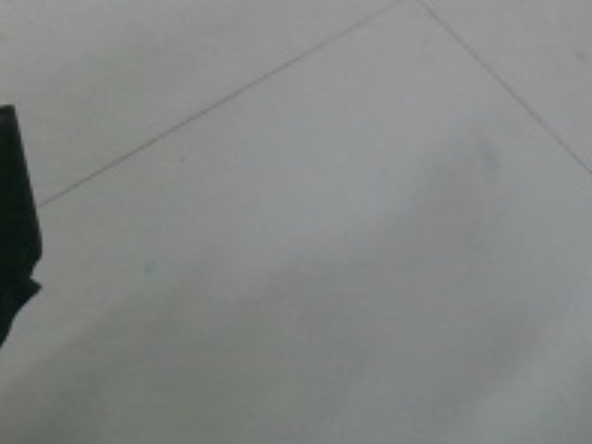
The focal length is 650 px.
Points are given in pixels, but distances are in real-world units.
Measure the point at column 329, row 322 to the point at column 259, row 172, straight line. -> Approximately 3.6 cm.
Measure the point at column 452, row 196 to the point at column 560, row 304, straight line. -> Approximately 3.3 cm.
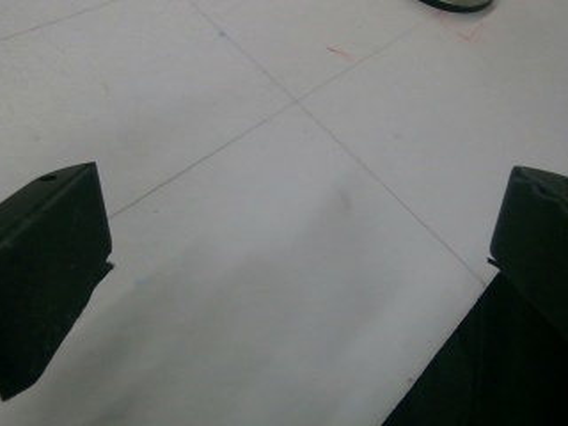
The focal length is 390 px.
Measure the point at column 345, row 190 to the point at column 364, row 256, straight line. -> Approximately 2.8 cm.
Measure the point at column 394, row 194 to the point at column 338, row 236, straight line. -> Approximately 3.4 cm.
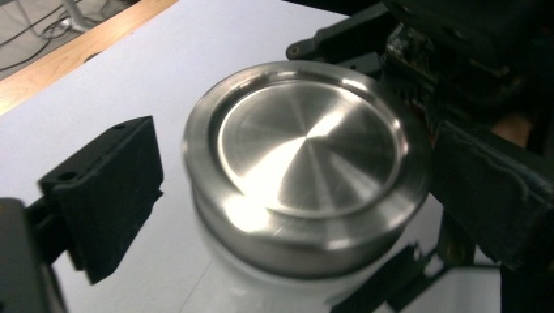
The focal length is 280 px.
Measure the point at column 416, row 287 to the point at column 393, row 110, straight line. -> Approximately 6.3 cm.
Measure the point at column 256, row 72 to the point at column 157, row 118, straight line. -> Approximately 24.7 cm.
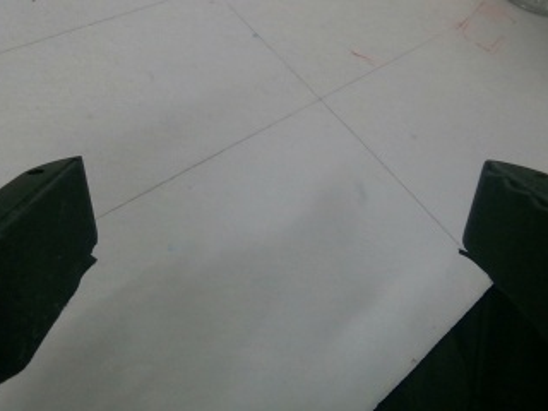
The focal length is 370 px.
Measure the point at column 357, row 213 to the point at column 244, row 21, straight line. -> Approximately 11.9 cm.
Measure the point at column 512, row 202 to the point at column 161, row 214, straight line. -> Approximately 10.8 cm.
